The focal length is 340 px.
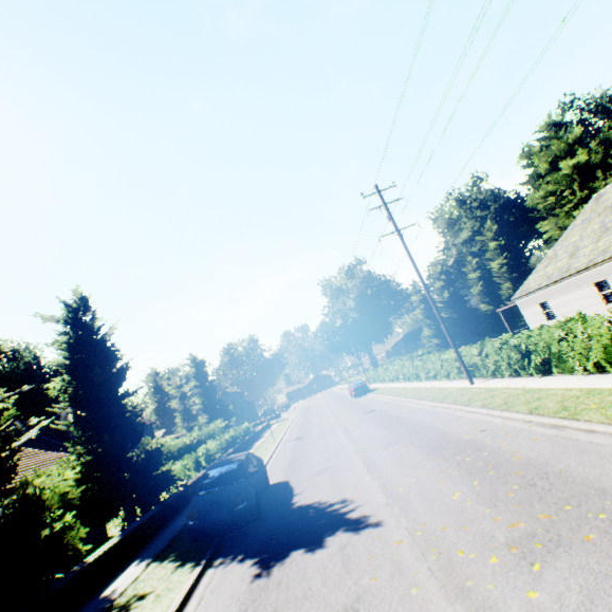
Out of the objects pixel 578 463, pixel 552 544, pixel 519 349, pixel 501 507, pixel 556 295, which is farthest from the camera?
pixel 556 295

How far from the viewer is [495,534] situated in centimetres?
482

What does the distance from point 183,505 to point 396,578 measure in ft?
42.4

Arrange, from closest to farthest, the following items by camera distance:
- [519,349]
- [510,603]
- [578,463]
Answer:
1. [510,603]
2. [578,463]
3. [519,349]

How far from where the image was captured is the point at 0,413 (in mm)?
45234

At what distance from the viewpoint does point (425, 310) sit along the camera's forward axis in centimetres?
5139

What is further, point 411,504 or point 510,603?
point 411,504

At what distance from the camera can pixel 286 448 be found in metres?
20.4

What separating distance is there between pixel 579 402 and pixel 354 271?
58.5 m

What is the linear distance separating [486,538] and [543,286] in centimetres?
2398

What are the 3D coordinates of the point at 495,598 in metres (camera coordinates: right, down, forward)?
(2.11, 3.27, 3.71)

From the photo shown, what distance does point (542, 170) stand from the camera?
48714mm

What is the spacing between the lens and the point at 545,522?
4661 millimetres

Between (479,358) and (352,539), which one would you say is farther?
(479,358)

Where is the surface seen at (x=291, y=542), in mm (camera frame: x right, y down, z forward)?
(-319, 5103, 7093)

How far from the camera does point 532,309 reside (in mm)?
25973

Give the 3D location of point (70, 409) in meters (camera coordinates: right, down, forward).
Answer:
(-9.80, 4.34, 13.72)

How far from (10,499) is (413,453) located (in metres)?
11.0

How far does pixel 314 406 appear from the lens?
168 feet

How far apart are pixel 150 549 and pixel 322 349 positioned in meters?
66.0

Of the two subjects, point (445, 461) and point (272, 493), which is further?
point (272, 493)

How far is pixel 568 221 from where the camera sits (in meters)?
46.1

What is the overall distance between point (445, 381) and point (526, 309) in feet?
33.7
